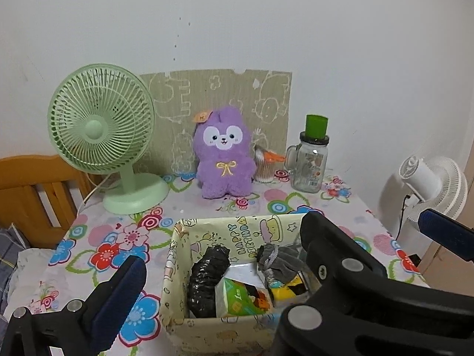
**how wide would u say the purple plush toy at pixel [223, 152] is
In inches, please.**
Around 5.0 in across.

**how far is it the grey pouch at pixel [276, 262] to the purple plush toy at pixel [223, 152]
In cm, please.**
Approximately 29.5 cm.

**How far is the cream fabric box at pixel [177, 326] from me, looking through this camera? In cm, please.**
It's about 17.0 cm away.

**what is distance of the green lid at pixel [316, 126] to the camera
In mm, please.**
476 mm.

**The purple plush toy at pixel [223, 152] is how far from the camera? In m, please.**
The depth is 0.501 m.

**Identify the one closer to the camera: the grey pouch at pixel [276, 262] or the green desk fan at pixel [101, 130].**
The grey pouch is closer.

